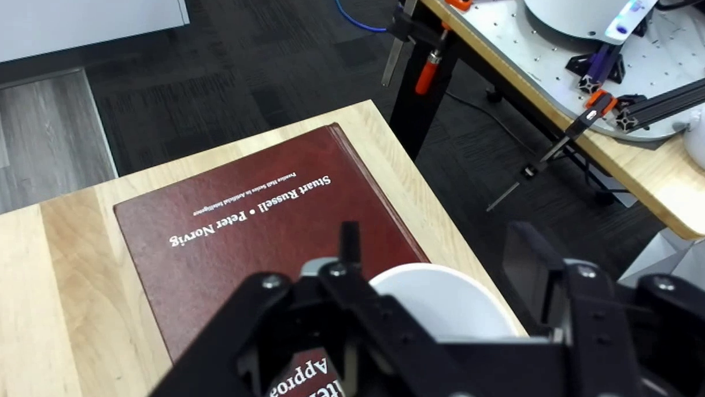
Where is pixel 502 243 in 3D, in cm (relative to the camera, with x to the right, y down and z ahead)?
(49.5, 15.0, 139.4)

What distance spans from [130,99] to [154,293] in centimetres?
138.0

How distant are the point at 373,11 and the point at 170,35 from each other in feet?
2.742

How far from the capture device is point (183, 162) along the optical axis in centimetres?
39.3

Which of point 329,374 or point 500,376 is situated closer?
point 500,376

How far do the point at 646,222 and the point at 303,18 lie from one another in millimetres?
1533

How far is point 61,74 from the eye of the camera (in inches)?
58.29

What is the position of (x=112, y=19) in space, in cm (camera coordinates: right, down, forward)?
(-80.3, -60.0, 144.0)

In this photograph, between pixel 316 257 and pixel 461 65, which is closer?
pixel 316 257

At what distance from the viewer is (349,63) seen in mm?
1681

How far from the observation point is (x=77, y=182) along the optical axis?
1.303m

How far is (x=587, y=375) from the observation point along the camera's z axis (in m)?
0.074

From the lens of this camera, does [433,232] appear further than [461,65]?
No

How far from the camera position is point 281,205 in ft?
1.122

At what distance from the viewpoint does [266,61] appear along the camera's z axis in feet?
5.338

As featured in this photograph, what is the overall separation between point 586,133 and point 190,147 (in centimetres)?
120.0

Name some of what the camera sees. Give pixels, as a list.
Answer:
- cup (442, 300)

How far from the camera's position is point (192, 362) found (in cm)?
8.6
